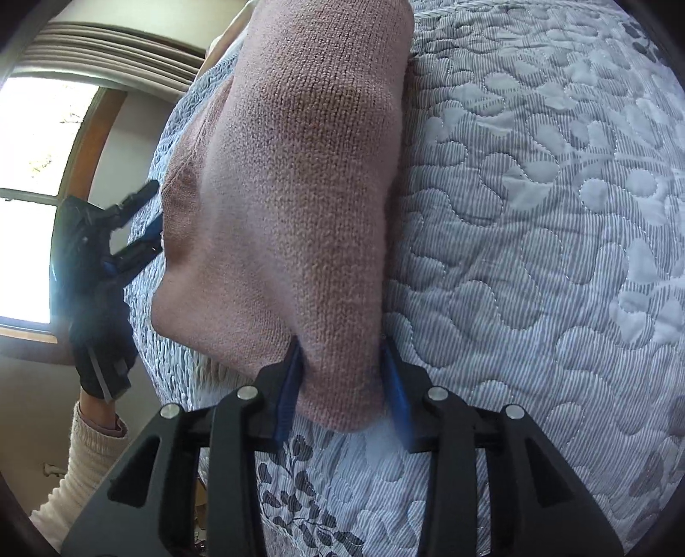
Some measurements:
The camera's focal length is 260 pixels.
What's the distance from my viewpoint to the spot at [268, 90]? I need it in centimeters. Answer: 8.9 centimeters
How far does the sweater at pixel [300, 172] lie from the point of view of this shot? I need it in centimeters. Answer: 9.4 centimeters
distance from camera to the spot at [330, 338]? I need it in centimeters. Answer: 10.2 centimeters
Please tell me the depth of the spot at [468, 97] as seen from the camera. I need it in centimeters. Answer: 10.3 centimeters
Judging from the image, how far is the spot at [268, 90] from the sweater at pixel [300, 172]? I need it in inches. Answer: 1.8 inches
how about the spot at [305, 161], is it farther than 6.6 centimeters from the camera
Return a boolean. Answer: true
